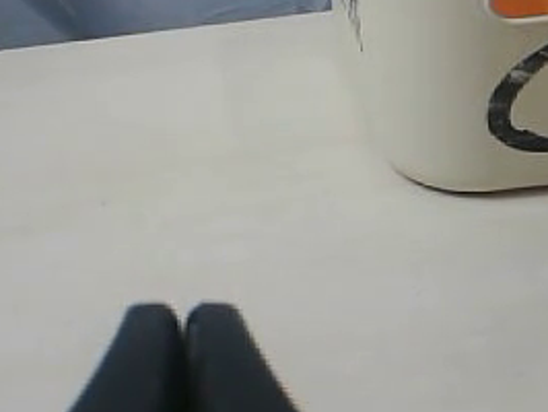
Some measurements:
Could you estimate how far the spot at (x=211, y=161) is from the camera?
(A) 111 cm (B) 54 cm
B
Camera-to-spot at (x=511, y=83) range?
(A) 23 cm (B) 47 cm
B
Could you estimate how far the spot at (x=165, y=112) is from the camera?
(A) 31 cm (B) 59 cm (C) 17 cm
B
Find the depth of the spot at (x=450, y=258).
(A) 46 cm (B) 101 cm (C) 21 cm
A
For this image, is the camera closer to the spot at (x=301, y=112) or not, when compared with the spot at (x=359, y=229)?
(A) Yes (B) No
B
